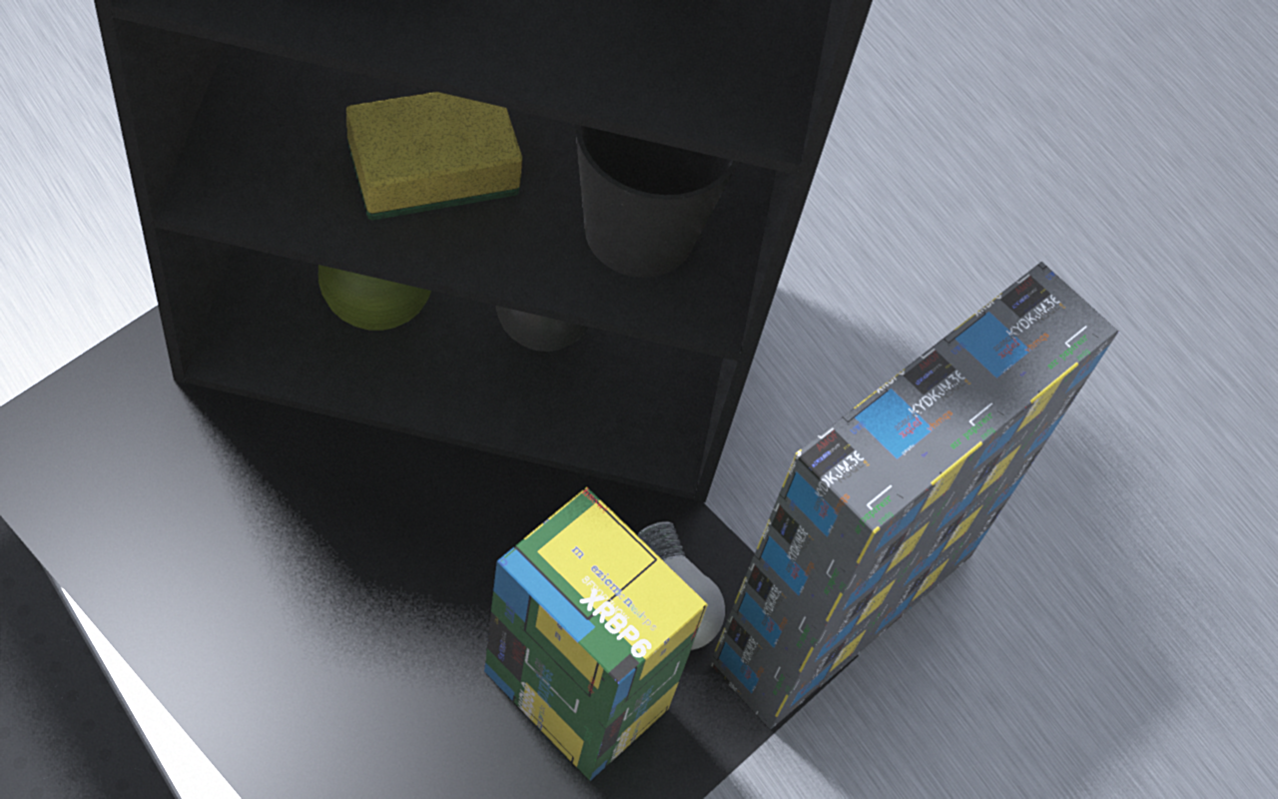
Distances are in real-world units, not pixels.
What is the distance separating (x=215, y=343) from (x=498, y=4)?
39.2cm

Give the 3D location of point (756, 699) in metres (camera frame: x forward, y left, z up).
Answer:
(1.103, -0.071, -0.182)

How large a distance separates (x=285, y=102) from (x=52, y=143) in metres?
0.28

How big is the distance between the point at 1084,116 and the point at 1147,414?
26.1 cm

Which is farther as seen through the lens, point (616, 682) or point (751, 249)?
point (751, 249)

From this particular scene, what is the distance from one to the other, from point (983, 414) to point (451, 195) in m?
0.33

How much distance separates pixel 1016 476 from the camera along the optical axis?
106.9 cm

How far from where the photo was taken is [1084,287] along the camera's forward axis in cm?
130.8

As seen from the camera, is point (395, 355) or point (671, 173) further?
point (395, 355)

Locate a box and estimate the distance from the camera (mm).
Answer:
[905,489], 883 mm

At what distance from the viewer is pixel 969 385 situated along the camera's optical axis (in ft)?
3.01

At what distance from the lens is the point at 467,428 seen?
1183 mm

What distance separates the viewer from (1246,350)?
129.7 centimetres

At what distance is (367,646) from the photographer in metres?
1.11

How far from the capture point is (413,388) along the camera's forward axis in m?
1.19

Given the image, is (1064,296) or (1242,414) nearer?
(1064,296)

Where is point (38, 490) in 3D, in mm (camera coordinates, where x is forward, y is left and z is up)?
(1135, 376, -57)

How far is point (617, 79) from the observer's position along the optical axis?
886 mm
